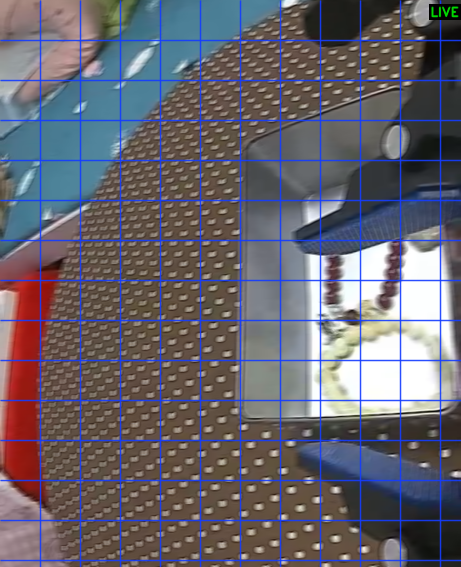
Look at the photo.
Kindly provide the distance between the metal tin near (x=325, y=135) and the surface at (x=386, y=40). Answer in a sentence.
A string stretched from the metal tin near (x=325, y=135) to the surface at (x=386, y=40) would measure 13.1cm.
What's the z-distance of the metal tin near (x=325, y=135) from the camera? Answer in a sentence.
The camera sees the metal tin near (x=325, y=135) at a depth of 22.8cm.
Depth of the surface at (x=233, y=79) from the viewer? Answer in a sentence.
In camera coordinates, the surface at (x=233, y=79) has a depth of 37.5cm.
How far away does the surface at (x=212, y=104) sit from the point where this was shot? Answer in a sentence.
From where the picture was taken, the surface at (x=212, y=104) is about 38.3cm away.
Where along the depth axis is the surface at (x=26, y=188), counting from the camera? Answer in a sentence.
Relative to the camera, the surface at (x=26, y=188) sits at a depth of 131.0cm.
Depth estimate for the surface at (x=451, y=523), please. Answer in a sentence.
From the lens, the surface at (x=451, y=523) is about 6.2cm away.
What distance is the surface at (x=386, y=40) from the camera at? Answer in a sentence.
In this image, the depth of the surface at (x=386, y=40) is roughly 28.6cm.
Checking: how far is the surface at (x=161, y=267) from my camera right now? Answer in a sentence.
From where the picture was taken, the surface at (x=161, y=267) is about 36.0cm away.
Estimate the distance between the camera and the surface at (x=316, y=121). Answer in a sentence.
The surface at (x=316, y=121) sits 21.9cm from the camera.
